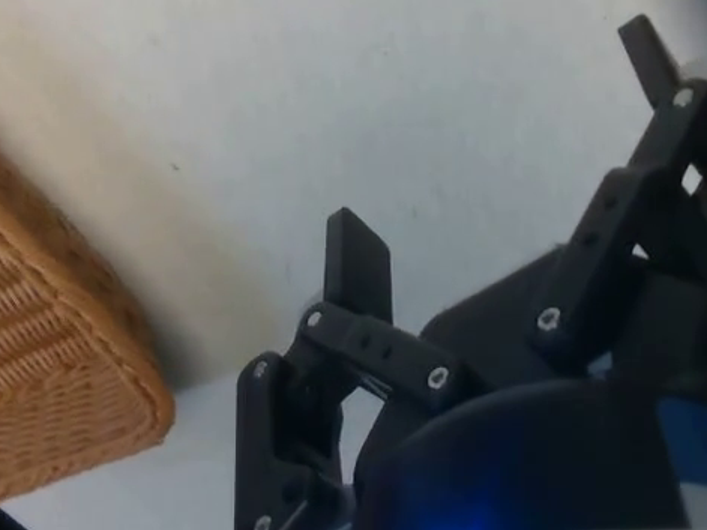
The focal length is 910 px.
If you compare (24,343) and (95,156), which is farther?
(24,343)

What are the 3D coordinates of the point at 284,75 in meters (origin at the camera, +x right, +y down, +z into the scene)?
(-0.033, -0.090, 0.437)

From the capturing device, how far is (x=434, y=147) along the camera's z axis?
1.490 feet

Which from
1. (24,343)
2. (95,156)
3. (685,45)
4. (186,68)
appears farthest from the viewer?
(24,343)

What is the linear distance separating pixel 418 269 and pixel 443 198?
1.93 inches

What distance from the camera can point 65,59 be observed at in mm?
442

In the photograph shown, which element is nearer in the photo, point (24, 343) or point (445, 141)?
point (445, 141)

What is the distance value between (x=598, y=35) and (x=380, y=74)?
0.331 ft

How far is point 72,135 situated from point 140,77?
5.2 centimetres

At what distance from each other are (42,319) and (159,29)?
0.193 metres

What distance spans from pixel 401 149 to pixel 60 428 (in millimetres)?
264

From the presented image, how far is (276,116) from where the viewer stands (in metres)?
0.451

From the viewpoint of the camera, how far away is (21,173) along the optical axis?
0.485 metres

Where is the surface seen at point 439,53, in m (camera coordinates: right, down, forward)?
(0.040, -0.098, 0.423)

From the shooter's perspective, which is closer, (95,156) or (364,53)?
(364,53)

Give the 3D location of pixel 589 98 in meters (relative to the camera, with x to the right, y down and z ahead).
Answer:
(0.112, -0.079, 0.431)

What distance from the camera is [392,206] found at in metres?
0.479

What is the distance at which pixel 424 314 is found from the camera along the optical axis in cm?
52.3

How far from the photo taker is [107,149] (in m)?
0.472

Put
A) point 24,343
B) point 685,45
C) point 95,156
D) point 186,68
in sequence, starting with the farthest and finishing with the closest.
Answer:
point 24,343 → point 95,156 → point 186,68 → point 685,45

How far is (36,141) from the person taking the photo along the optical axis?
473 millimetres

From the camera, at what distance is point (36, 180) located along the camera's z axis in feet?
1.600

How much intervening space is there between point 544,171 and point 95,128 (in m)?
0.227
